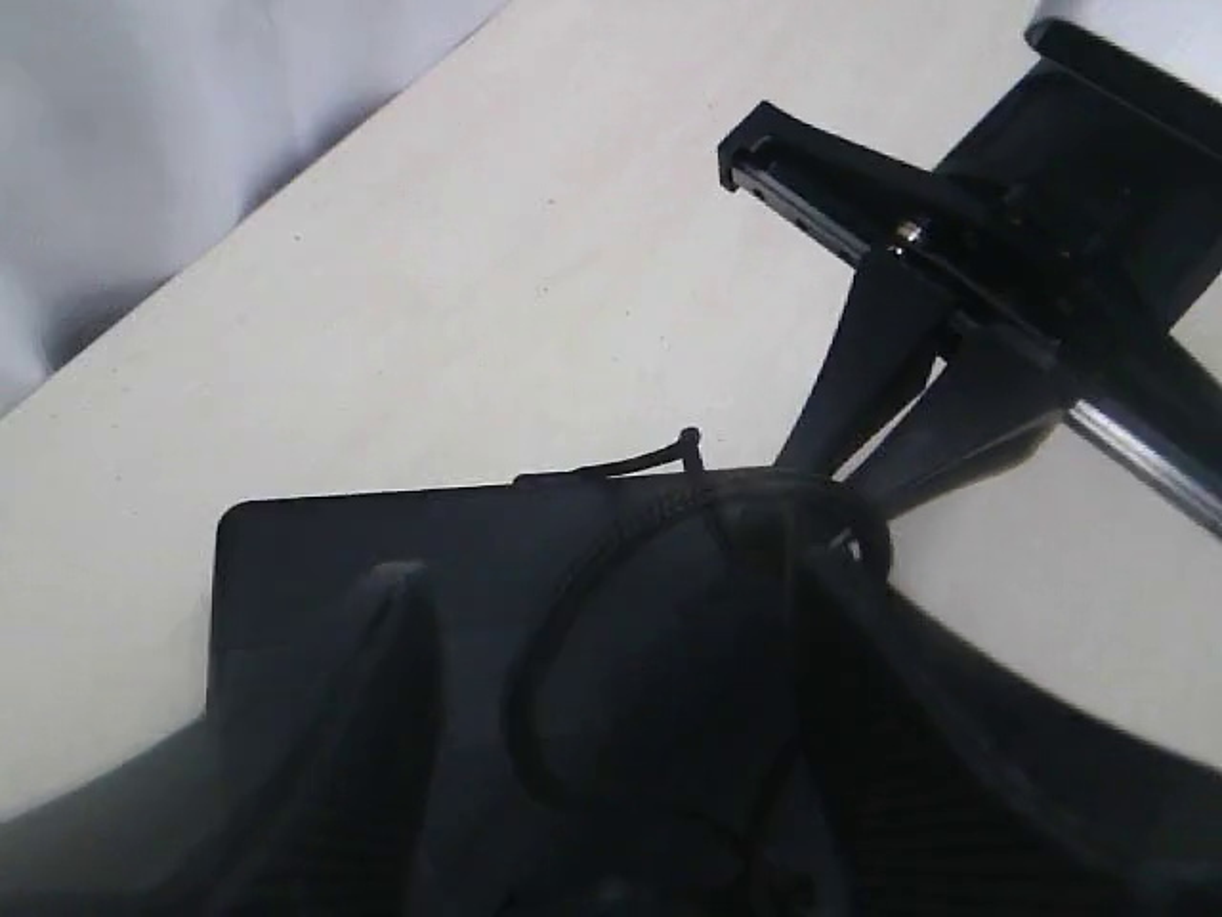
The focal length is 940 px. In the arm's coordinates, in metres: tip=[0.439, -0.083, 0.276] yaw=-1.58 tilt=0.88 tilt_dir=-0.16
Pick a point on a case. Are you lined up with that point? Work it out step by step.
Case: at (363, 556)
Spot straight below the gripper: (487, 844)
Gap right in the image ≈ -0.056 m
Gap up in the image ≈ 0.101 m
Image right, in the arm's axes = (cos(yaw), sin(yaw)) = (cos(-1.58), sin(-1.58)) = (-0.009, -1.000)
Image up, in the arm's axes = (-sin(yaw), cos(yaw)) = (1.000, -0.009)
Move = gap right · image right + gap up · image up = -0.056 · (-0.009, -1.000) + 0.101 · (1.000, -0.009) = (0.102, 0.055) m
New position = tip + move = (0.439, -0.083) + (0.102, 0.055) = (0.541, -0.028) m
Distance to move = √(0.102² + 0.055²) = 0.116 m
Lined up (within 0.02 m)? 0.116 ≥ 0.02, so no
